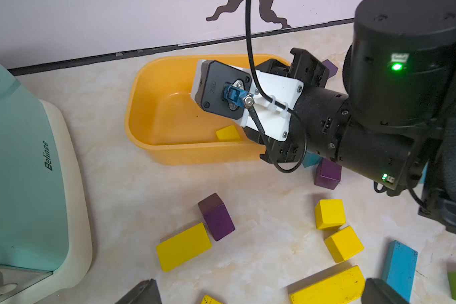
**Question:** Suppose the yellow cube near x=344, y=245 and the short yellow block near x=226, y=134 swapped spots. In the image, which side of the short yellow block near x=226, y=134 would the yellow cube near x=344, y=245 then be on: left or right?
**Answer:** Left.

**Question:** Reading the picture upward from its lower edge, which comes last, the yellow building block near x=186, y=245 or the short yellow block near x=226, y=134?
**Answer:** The short yellow block.

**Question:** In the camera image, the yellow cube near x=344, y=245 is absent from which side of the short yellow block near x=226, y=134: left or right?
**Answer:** Left.

